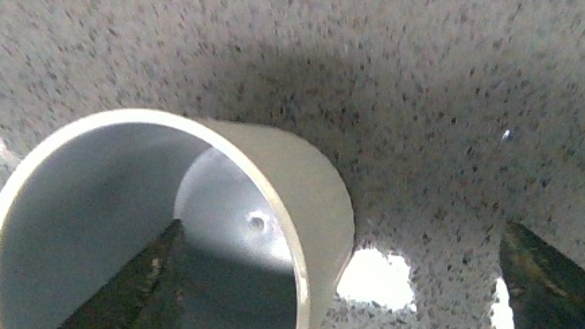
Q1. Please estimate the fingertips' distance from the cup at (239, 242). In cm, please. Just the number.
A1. 11.7

